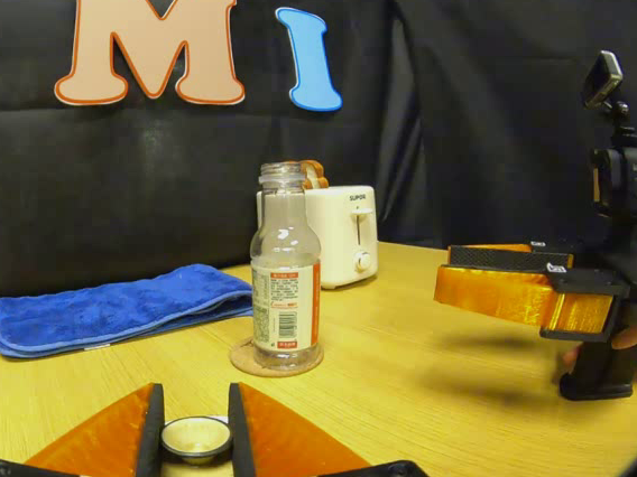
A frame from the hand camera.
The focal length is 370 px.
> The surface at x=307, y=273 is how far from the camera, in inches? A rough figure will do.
I'd say 11 in.
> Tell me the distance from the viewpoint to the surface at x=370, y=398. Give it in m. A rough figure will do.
It's 0.26 m away.
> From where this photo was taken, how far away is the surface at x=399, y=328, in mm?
That's 390 mm.
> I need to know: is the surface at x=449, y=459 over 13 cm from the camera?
Yes
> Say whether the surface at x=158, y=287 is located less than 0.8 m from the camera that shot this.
Yes
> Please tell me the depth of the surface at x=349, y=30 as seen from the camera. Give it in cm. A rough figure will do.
Around 72 cm.
